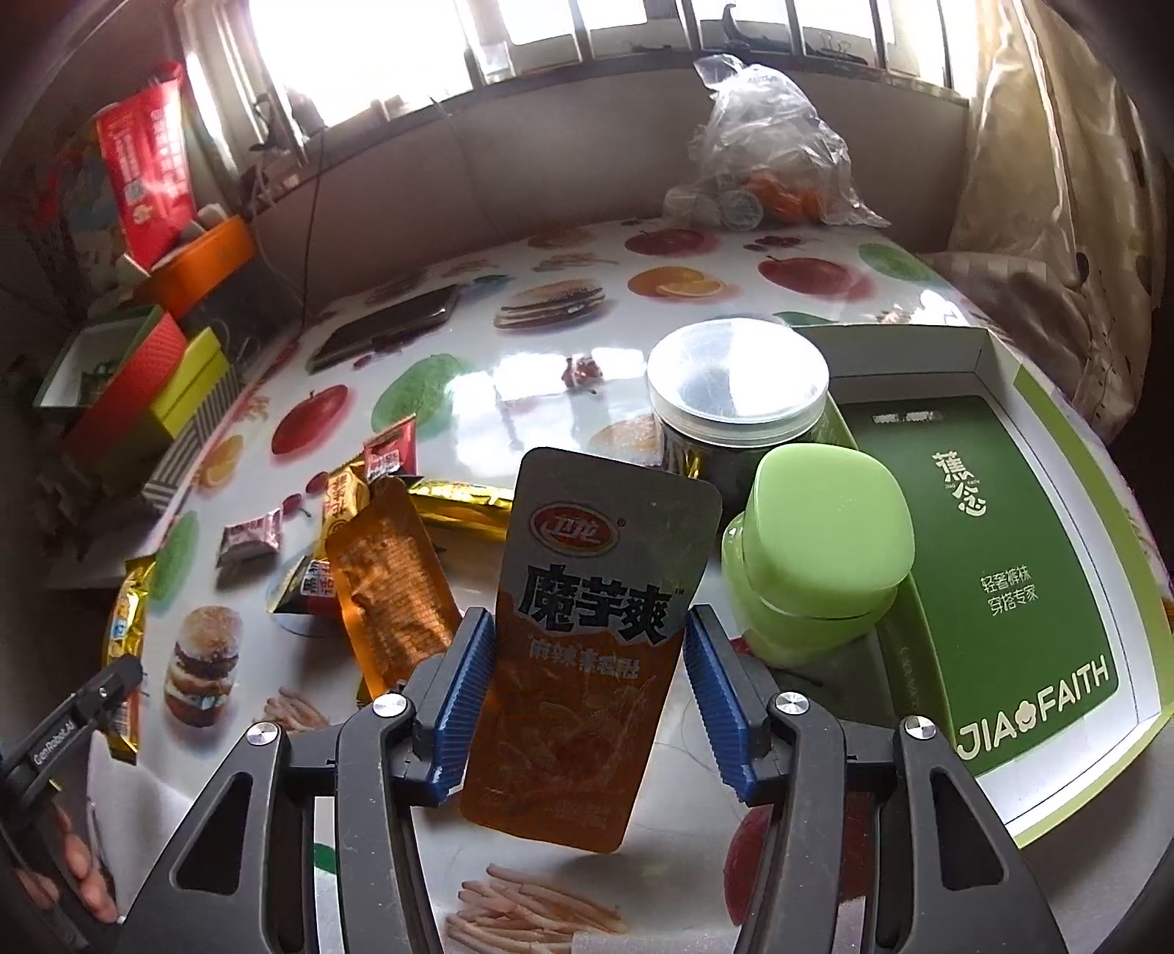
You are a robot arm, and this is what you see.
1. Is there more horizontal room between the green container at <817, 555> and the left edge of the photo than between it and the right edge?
yes
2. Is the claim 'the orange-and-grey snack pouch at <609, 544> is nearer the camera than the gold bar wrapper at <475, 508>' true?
yes
